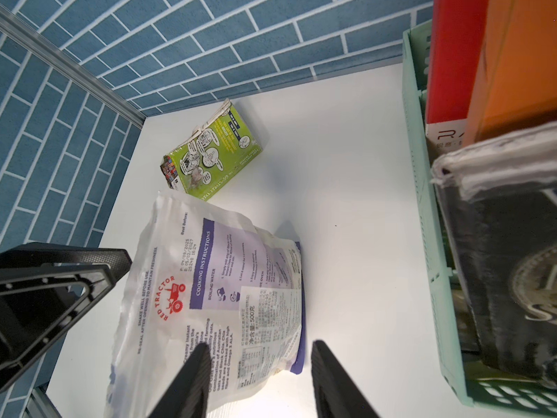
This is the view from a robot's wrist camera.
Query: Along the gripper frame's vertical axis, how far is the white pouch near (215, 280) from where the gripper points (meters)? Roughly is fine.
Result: 0.03 m down
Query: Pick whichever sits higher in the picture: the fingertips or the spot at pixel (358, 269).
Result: the spot at pixel (358, 269)
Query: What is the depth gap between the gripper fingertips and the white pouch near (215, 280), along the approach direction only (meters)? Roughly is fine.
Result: 0.08 m
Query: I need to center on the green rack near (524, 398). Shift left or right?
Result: right
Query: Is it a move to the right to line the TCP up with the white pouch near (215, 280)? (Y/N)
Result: N
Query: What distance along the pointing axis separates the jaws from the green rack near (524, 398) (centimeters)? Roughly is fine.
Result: 3 cm
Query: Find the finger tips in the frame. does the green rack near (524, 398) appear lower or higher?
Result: lower
